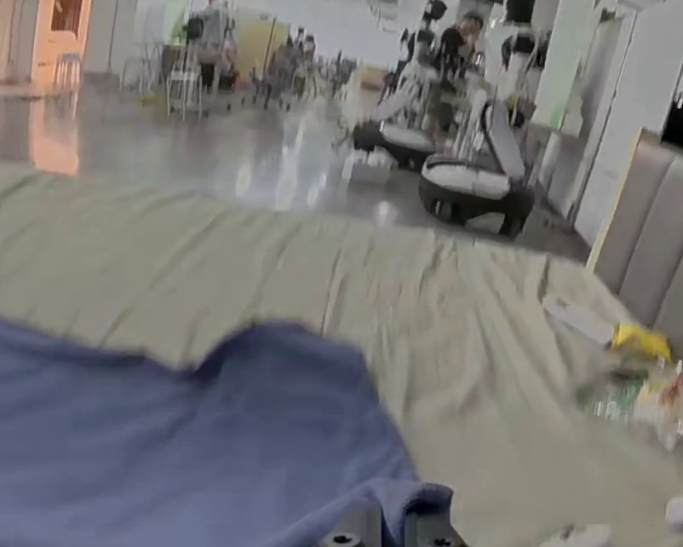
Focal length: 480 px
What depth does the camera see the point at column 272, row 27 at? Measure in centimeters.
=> 628.8 cm
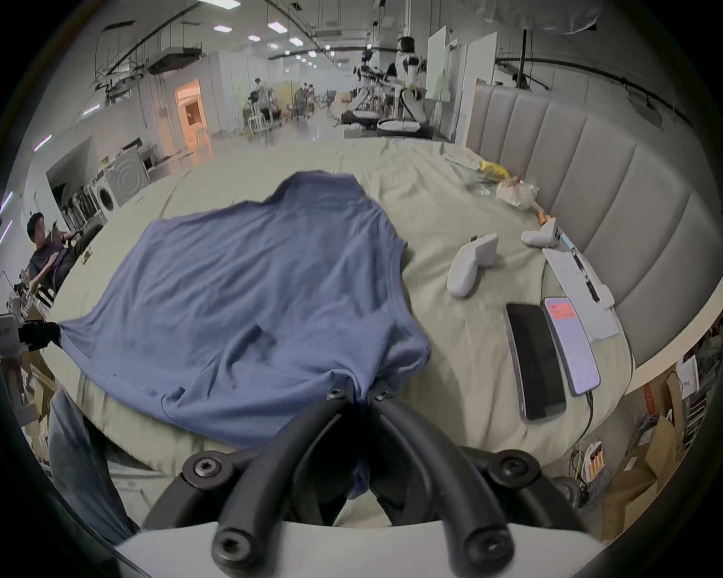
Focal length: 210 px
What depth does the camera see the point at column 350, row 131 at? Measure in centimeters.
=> 261.0 cm
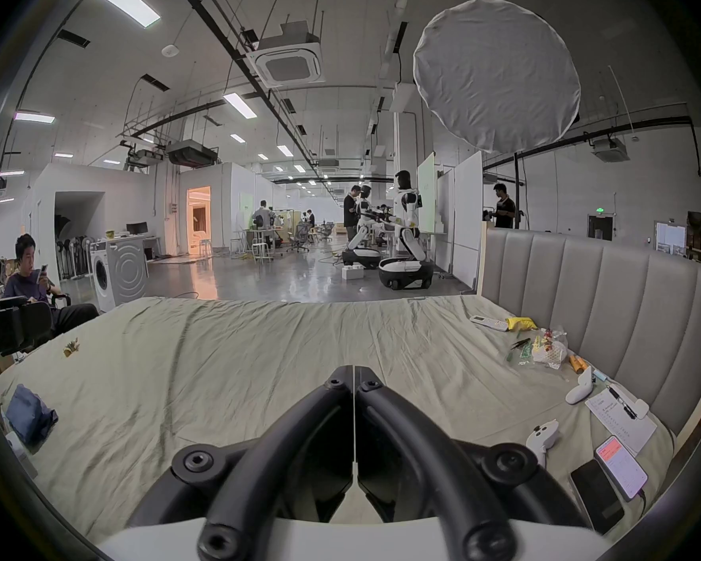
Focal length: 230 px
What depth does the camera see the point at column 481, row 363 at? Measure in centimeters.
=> 50.5 cm
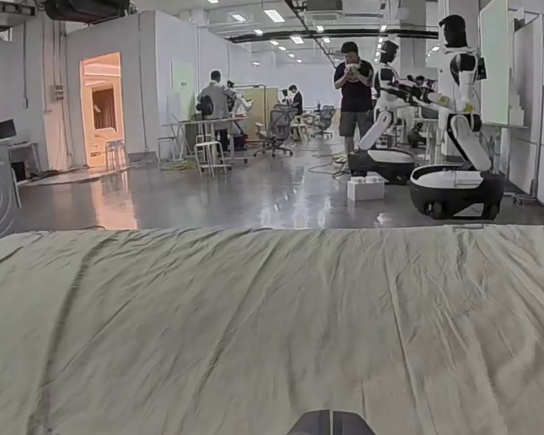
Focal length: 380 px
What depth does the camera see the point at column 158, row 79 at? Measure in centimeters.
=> 674.0 cm
